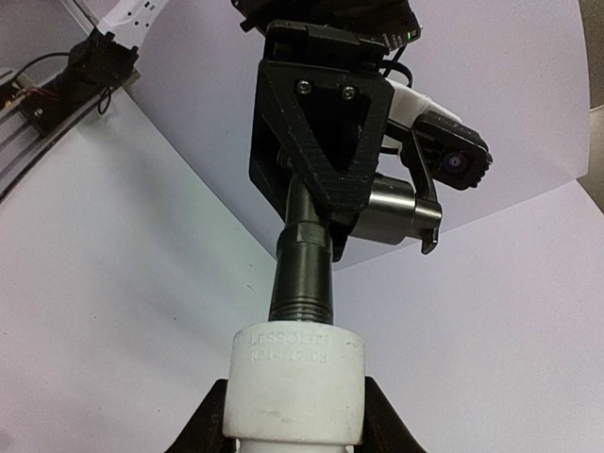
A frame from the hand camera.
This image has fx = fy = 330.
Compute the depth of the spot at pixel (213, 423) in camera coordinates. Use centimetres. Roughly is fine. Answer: Approx. 7 centimetres.
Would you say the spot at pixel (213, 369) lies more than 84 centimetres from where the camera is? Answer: No.
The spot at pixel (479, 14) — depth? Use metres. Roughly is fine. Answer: Approx. 0.46 metres.
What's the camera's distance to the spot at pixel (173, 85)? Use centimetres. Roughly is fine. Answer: Approx. 59 centimetres.
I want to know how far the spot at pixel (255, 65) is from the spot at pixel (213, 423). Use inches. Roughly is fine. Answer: Approx. 24 inches.
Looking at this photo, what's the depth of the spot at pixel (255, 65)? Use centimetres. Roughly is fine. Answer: Approx. 57 centimetres.
